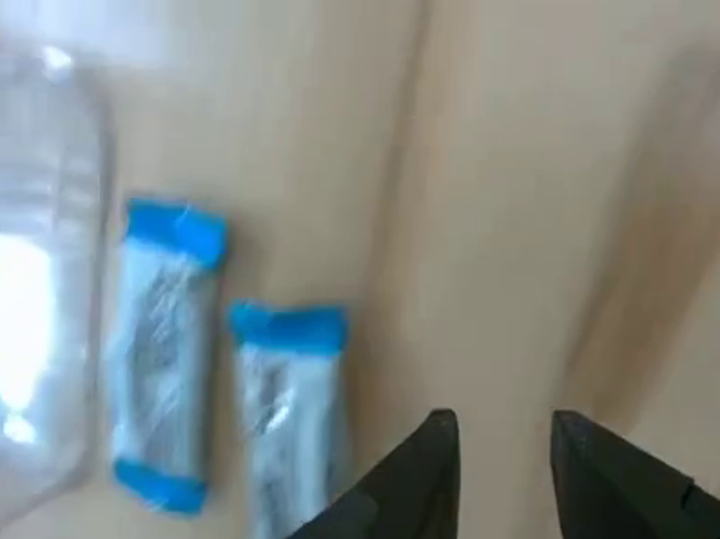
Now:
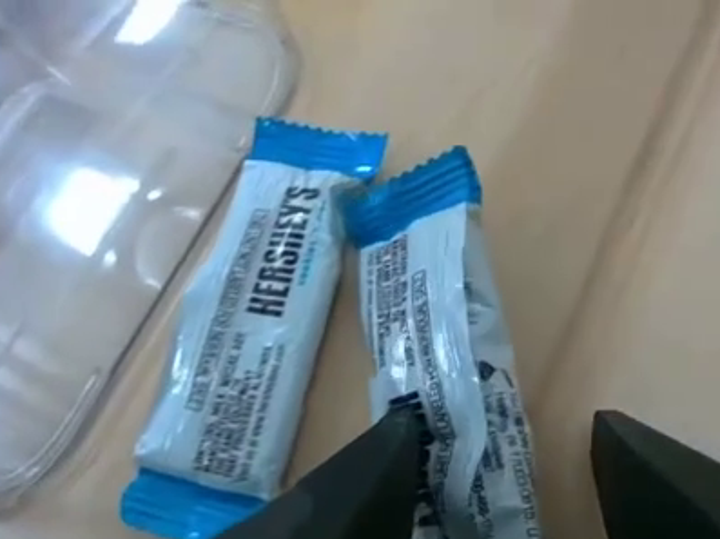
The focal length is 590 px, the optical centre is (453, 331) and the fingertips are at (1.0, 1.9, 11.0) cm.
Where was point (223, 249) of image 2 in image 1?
[126, 323]
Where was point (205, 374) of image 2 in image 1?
[140, 412]
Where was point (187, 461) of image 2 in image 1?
[144, 459]
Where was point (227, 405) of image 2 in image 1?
[157, 428]
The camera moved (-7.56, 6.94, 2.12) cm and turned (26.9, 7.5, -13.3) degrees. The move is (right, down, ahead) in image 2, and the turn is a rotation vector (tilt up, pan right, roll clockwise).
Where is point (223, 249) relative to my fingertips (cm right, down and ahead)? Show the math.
Same point in image 1: (126, 323)
Lens distortion: small
Without the rotation = (126, 323) rotated by (-26.9, -7.5, 13.3) degrees = (-40, 526)
Disparity in y = 526 - 249 = 277 px
Pixels from centre = 526 - 331 = 195 px
Depth = (focal length * move down - pixels from centre * move ahead) / disparity = (590 * 6.94 - 195 * 2.12) / 277 = (4094.6 - 413.4) / 277 = 3681.2 / 277 = 13.3 cm
Right of the camera = (x - centre x) * depth / focal length = (223 - 453) * 13.3 / 590 = -5.2 cm
Down from the camera = (y - centre y) * depth / focal length = (249 - 331) * 13.3 / 590 = -1.8 cm
From the fingertips = (right, down, depth) - fingertips = (-5.2, -1.8, 13.3) - (1.0, 1.9, 11.0) = (-6.2, -3.7, 2.3) cm
Between the fingers? no
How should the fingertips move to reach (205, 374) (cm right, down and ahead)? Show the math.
Same point in image 1: (140, 412)
Lens distortion: small
Without the rotation = (140, 412) rotated by (-26.9, -7.5, 13.3) degrees = (-87, 646)
Disparity in x = -87 - 205 = -292 px
Pixels from centre = -87 - 453 = -540 px
Depth = (focal length * move right - pixels from centre * move ahead) / disparity = (590 * (-7.56) - (-540) * 2.12) / (-292) = (-4460.4 - (-1144.8)) / (-292) = -3315.6 / (-292) = 11.4 cm
Right of the camera = (x - centre x) * depth / focal length = (205 - 453) * 11.4 / 590 = -4.8 cm
Down from the camera = (y - centre y) * depth / focal length = (374 - 331) * 11.4 / 590 = 0.8 cm
From the fingertips = (right, down, depth) - fingertips = (-4.8, 0.8, 11.4) - (1.0, 1.9, 11.0) = (-5.8, -1.1, 0.4) cm
Between the fingers? no
